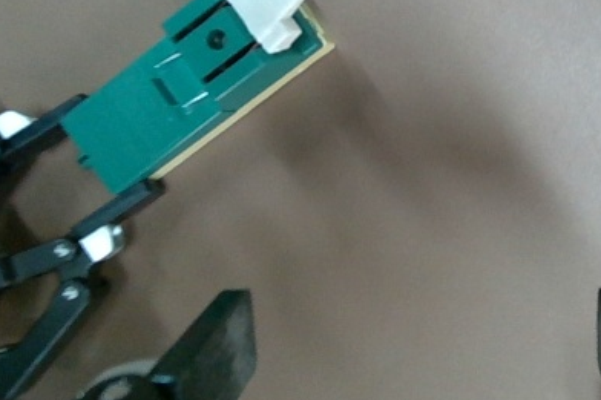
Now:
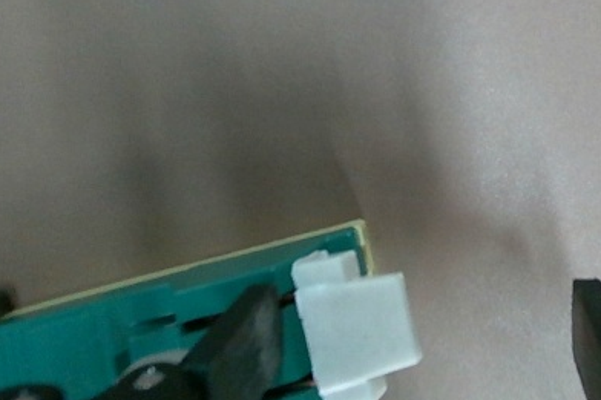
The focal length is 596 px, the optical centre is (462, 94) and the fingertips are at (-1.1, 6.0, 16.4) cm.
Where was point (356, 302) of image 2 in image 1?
out of view
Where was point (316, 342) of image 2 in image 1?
[243, 12]
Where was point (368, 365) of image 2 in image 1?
[275, 11]
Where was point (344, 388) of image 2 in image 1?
[268, 31]
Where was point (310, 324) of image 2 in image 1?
[237, 4]
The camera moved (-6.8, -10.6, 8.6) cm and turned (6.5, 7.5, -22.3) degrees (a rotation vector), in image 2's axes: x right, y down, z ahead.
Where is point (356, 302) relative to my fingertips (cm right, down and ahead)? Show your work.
Same point in image 1: out of view, so can't triangulate
Depth by eye ~ 14.8 cm
Right of the camera = (x - centre x) * depth / focal length = (356 - 462) * 14.8 / 596 = -2.6 cm
Down from the camera = (y - centre y) * depth / focal length = (302 - 94) * 14.8 / 596 = 5.2 cm
From the fingertips = (right, down, depth) - fingertips = (-2.6, 5.2, 14.8) - (-1.1, 6.0, 16.4) = (-1.5, -0.8, -1.6) cm
Is that point where the fingertips would close? yes
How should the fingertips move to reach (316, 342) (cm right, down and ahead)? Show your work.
Same point in image 1: (243, 12)
Lens distortion: small
With the camera's turn undone = (243, 12) rotated by (-6.5, -7.5, 22.3) degrees = (194, -19)
Disparity in y = -19 - 342 = -361 px
Pixels from centre = -19 - 94 = -113 px
Depth = (focal length * move down - pixels from centre * move ahead) / disparity = (596 * (-10.6) - (-113) * 8.6) / (-361) = (-6317.6 - (-971.8)) / (-361) = -5345.8 / (-361) = 14.8 cm
Right of the camera = (x - centre x) * depth / focal length = (316 - 462) * 14.8 / 596 = -3.6 cm
Down from the camera = (y - centre y) * depth / focal length = (342 - 94) * 14.8 / 596 = 6.2 cm
From the fingertips = (right, down, depth) - fingertips = (-3.6, 6.2, 14.8) - (-1.1, 6.0, 16.4) = (-2.5, 0.2, -1.6) cm
Is that point where the fingertips would close? maybe
